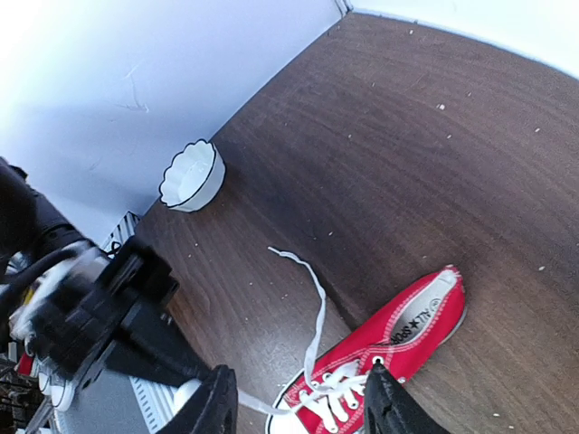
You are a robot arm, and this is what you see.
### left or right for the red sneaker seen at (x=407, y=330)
Right.

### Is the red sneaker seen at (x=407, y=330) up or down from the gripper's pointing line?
Down.

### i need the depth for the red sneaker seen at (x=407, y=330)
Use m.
~0.246 m.

